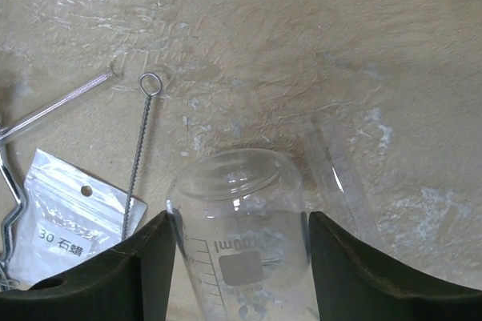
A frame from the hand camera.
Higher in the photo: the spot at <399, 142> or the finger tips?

the spot at <399, 142>

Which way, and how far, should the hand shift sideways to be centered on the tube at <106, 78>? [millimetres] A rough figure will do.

left 58 mm

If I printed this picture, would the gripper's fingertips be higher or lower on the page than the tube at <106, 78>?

lower

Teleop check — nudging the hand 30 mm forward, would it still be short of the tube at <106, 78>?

yes

